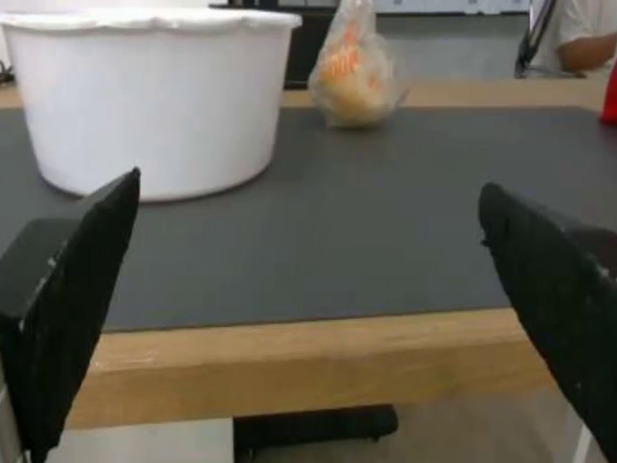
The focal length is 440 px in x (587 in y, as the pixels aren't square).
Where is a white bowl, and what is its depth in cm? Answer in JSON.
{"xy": [169, 92], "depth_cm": 26.6}
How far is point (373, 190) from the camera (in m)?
0.331
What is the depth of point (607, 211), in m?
0.301
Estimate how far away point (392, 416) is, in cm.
127.5
